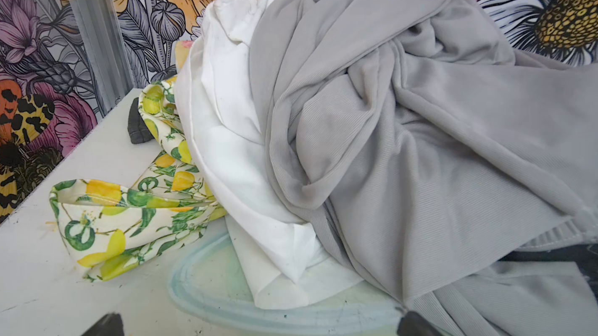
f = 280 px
[request] Would the grey garment at pixel (503, 307) have to move rightward in the picture to reach its centre?
[reply] no
[request] Suppose a robot drags the grey garment at pixel (503, 307) a little to the left. Relative to the image, is that away from the centre or toward the centre?
[reply] toward the centre
